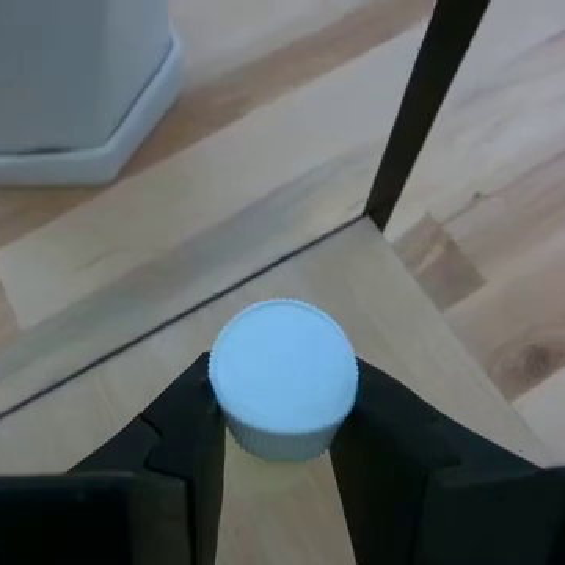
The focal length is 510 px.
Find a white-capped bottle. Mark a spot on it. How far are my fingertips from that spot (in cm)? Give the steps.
Where the fingertips would meet: at (270, 376), depth ≈ 11.0 cm
White-capped bottle: at (283, 382), depth ≈ 8.8 cm
Forward = object depth - fingertip depth = 8.8 - 11.0 = -2.2 cm
Right of the fingertips ≈ 0.0 cm
Down from the fingertips ≈ -0.3 cm
Straight-line distance = √(forward² + right² + down²) = √((-2.2)² + 0.0² + (-0.3)²) = 2.2 cm
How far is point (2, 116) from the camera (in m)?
0.20
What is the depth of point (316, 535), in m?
0.18
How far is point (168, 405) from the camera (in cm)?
7.9
